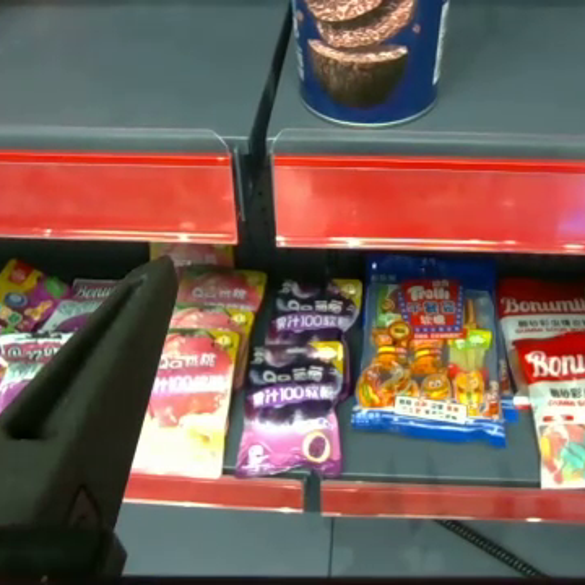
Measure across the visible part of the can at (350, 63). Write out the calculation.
Real size ≈ 6.0 cm
Edge pixels: (298, 63), (439, 63)
Size in pixels = 439 - 298 = 141 px
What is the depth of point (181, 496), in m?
0.561
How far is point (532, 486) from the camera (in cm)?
54.0
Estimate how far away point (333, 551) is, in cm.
87.2
